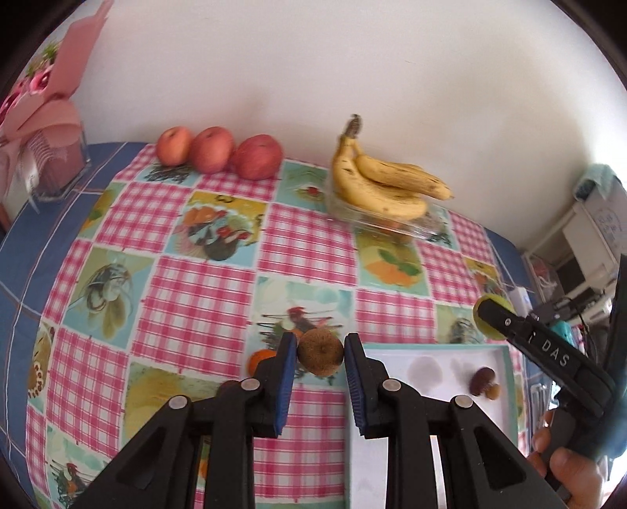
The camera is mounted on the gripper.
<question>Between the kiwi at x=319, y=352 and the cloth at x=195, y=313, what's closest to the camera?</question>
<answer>The kiwi.</answer>
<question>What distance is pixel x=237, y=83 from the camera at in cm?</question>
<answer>28.6 centimetres.</answer>
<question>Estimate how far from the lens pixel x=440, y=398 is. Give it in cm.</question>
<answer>25.1 centimetres.</answer>
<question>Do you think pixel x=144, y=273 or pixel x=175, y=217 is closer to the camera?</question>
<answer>Pixel x=144, y=273.</answer>
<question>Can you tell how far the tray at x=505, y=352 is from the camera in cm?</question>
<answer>29.3 centimetres.</answer>
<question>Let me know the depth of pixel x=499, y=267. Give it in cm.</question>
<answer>44.6 centimetres.</answer>
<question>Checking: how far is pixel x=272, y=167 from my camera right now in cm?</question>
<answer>33.7 centimetres.</answer>
